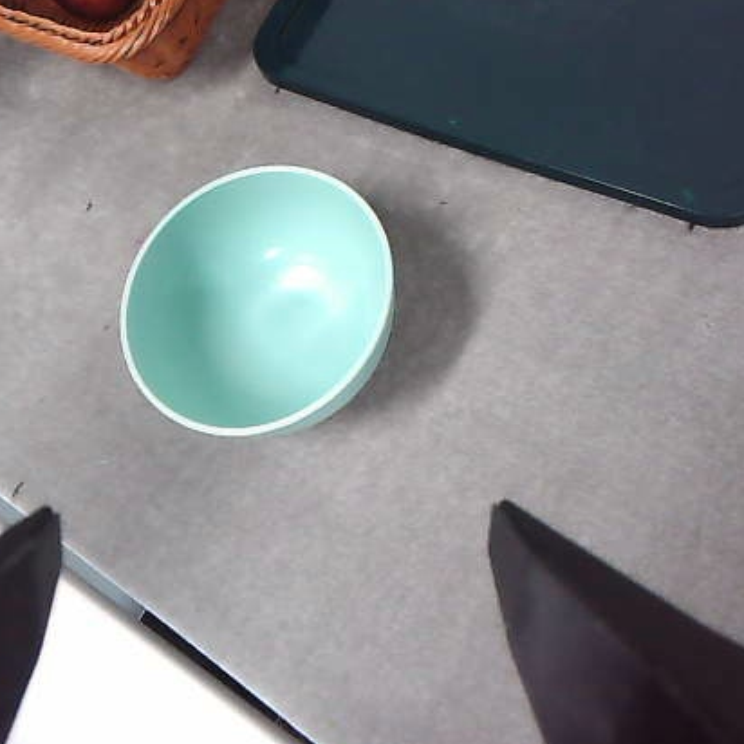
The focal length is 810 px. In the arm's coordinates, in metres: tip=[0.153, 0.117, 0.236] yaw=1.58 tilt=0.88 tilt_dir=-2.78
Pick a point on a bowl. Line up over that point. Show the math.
Bowl: at (257, 291)
Where the gripper would land: (497, 645)
Gap right in the image ~ -0.094 m
Gap up in the image ~ 0.161 m
Image right, in the arm's axes = (cos(yaw), sin(yaw)) = (cos(1.58), sin(1.58)) = (-0.009, 1.000)
Image up, in the arm's axes = (-sin(yaw), cos(yaw)) = (-1.000, -0.009)
Move = gap right * image right + gap up * image up = -0.094 * (-0.009, 1.000) + 0.161 * (-1.000, -0.009) = (-0.160, -0.095) m
Target = tip + move = (0.153, 0.117) + (-0.160, -0.095) = (-0.007, 0.022) m
Distance to move = sqrt((-0.160)**2 + (-0.095)**2) = 0.186 m
Lined up before moving (within 0.02 m)? 0.186 >= 0.02, so no
